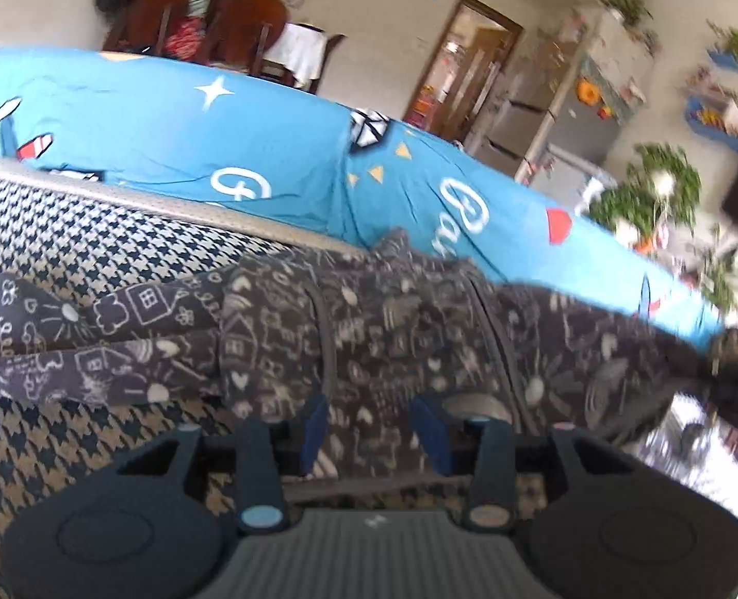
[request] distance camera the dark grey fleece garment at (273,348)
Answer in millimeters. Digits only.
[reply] 247
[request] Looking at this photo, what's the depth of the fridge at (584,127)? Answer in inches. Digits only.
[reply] 81.0
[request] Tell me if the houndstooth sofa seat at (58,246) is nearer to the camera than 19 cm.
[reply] no
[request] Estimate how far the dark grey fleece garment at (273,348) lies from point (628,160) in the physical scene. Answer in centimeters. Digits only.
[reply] 264.8
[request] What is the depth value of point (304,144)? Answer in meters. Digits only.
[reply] 0.447
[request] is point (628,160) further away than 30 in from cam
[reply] yes
